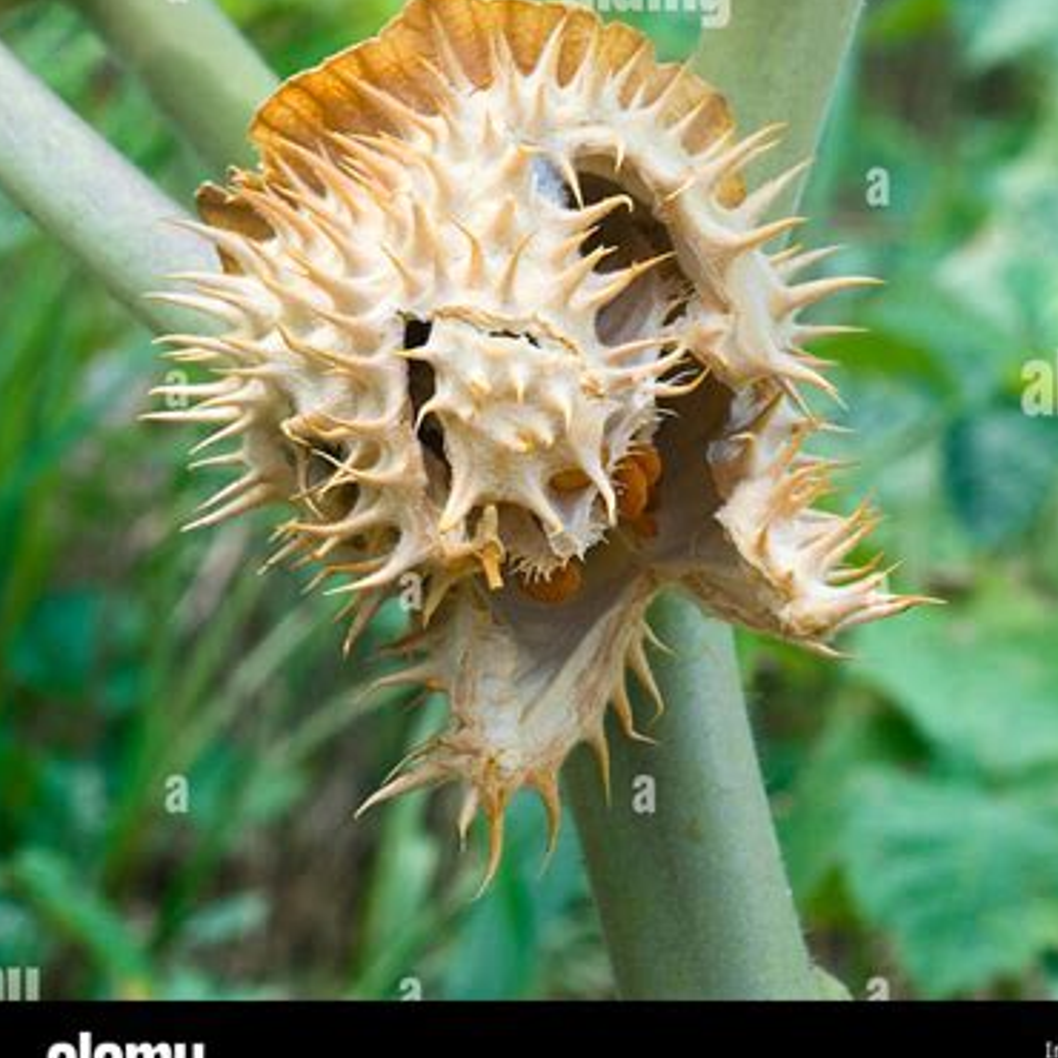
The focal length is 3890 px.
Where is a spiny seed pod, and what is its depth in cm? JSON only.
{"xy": [518, 367], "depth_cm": 25.1}
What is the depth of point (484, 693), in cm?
26.5
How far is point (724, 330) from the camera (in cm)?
26.2
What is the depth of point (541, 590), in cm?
26.9
